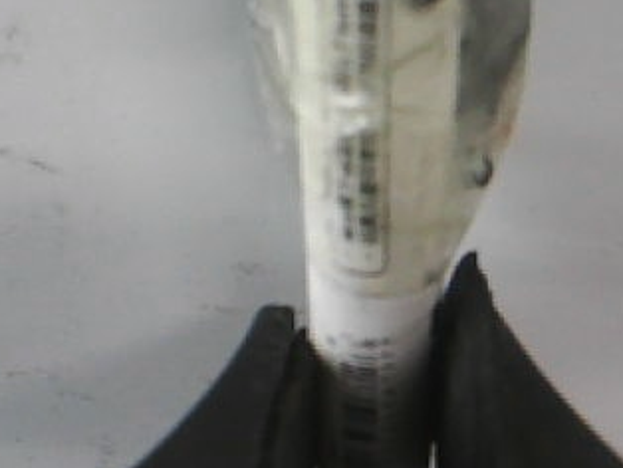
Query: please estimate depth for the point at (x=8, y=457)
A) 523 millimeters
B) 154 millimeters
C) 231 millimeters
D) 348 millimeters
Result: B
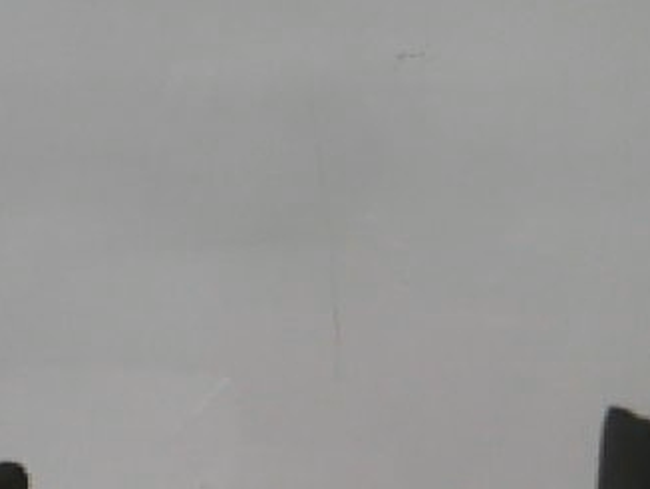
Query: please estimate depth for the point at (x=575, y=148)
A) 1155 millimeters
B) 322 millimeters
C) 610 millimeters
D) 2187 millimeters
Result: B
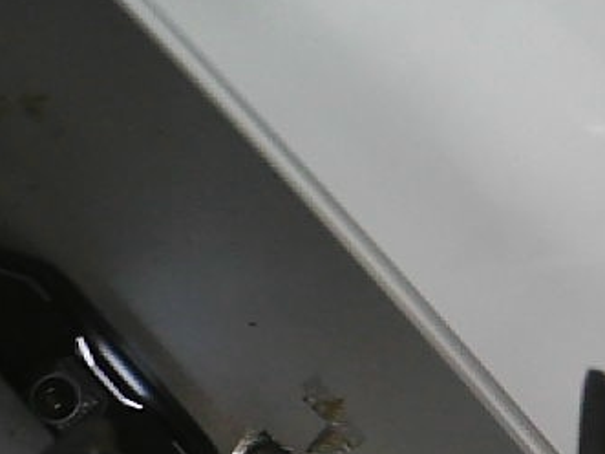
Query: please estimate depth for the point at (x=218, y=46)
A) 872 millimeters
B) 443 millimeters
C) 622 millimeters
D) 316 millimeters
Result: B
